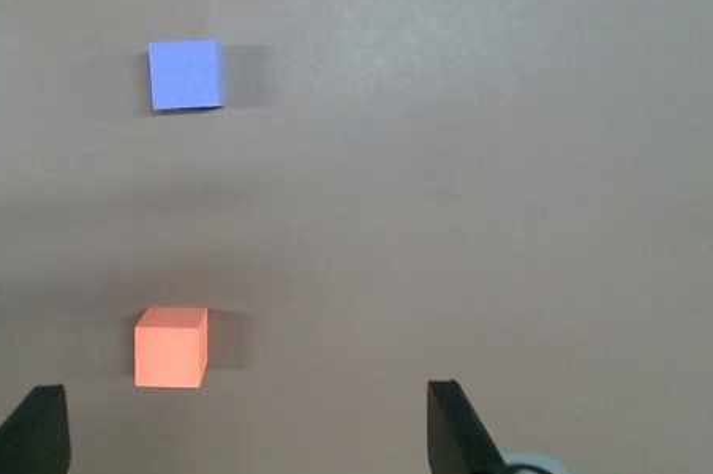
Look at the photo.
Q: Which way does the blue block @ (184, 65) have to go in the picture to reach the orange block @ (169, 335)? Up or down?
A: down
Q: Which lateral direction should the end effector move to line up with the blue block @ (184, 65)?
A: left
Q: If the robot moves its gripper to the right, does the gripper move toward the orange block @ (169, 335)? True or false?
A: false
